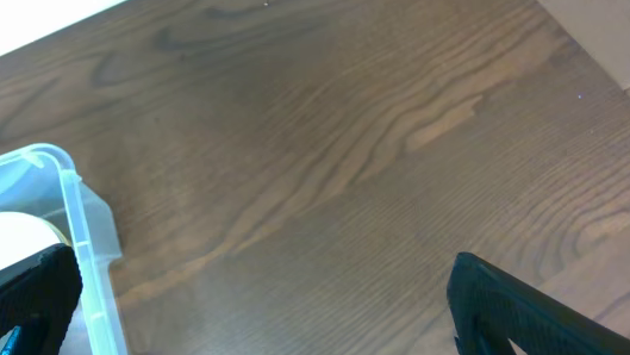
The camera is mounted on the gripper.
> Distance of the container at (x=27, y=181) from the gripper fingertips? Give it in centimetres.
29.5 centimetres
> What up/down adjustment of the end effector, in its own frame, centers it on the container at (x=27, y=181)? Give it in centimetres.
down by 9.3 centimetres
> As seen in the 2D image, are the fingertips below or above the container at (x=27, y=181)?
below
